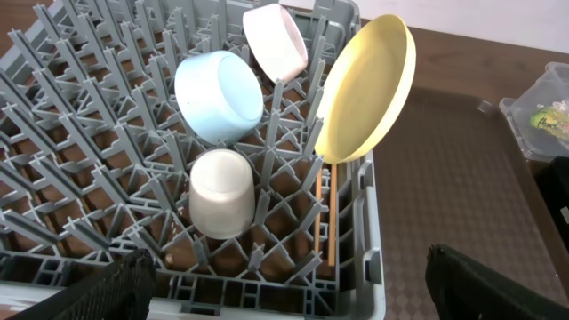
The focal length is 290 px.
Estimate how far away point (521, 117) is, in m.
0.529
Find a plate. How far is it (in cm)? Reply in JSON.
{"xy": [366, 87], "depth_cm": 36.6}
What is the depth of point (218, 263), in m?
0.331
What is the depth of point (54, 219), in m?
0.331
